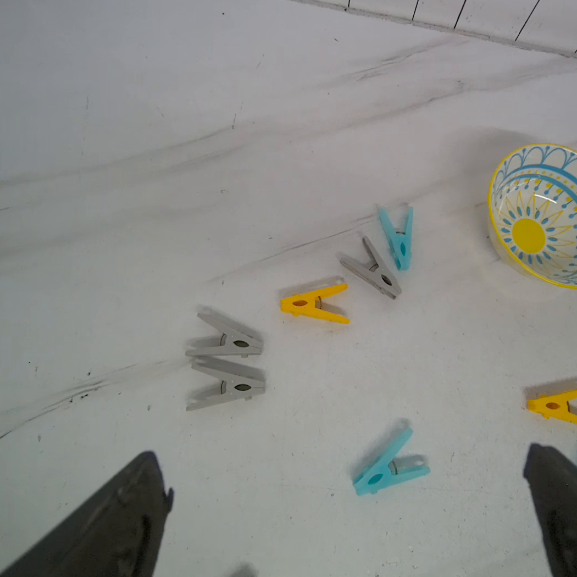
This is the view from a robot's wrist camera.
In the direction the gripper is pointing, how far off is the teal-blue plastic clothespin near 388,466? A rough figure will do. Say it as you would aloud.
eleven centimetres

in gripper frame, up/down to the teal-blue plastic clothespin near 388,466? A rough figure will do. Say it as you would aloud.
sixteen centimetres down

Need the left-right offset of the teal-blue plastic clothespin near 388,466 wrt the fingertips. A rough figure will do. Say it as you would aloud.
four centimetres to the right

